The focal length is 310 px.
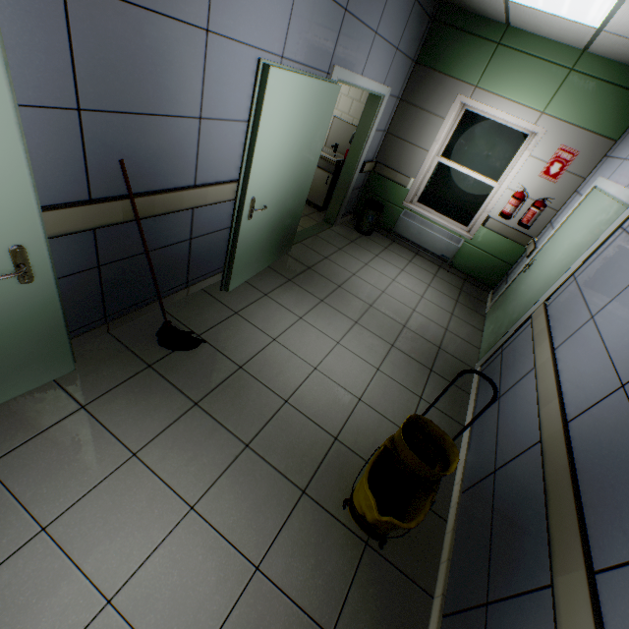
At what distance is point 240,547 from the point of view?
5.90 feet

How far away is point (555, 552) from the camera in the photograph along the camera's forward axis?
1292mm

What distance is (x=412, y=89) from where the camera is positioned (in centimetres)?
501

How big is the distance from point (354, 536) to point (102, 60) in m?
3.05

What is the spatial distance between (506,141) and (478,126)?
1.61 feet

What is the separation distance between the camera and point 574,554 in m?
1.21

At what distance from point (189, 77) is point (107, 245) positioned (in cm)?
122

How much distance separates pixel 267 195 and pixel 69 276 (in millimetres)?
1790

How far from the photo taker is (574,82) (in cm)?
412

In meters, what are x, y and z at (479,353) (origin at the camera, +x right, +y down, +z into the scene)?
(2.16, 0.51, 4.12)

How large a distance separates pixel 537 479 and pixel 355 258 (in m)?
3.82

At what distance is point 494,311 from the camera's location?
4629 millimetres

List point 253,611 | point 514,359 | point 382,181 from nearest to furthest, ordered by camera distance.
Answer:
1. point 253,611
2. point 514,359
3. point 382,181

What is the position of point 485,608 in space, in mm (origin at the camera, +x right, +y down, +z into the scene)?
(830, 1432, 1530)

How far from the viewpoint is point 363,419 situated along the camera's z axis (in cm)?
275

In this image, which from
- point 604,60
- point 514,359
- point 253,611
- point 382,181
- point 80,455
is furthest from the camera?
point 382,181

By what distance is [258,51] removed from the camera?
2.34 m

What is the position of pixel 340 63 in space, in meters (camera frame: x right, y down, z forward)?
(0.27, -2.61, 3.27)

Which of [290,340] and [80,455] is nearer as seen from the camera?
[80,455]

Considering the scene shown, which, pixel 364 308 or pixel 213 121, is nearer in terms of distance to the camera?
pixel 213 121

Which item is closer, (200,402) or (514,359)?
(200,402)

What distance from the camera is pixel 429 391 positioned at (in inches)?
129

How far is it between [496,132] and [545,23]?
1372mm
